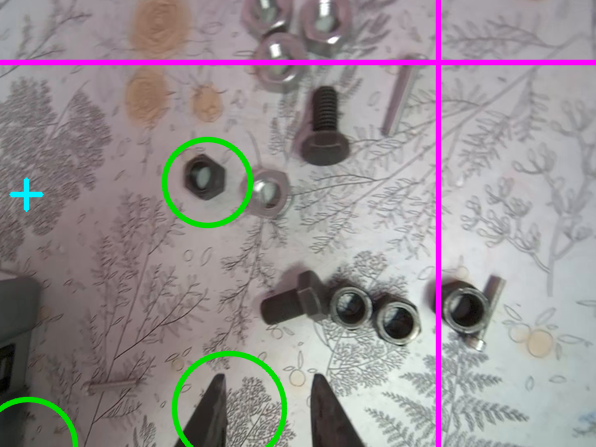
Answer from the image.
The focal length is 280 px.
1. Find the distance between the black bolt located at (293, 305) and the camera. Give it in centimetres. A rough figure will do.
It's about 14 cm away.
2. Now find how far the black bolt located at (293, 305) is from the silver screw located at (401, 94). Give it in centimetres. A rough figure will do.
Just about 11 cm.
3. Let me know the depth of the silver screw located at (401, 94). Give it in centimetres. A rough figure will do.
Around 15 cm.
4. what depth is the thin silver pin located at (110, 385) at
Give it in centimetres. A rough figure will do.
That's 16 cm.
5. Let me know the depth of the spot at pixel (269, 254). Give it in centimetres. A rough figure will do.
15 cm from the camera.
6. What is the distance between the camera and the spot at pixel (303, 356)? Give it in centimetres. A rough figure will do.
Close to 15 cm.
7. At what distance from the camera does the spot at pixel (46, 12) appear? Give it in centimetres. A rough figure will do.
16 cm.
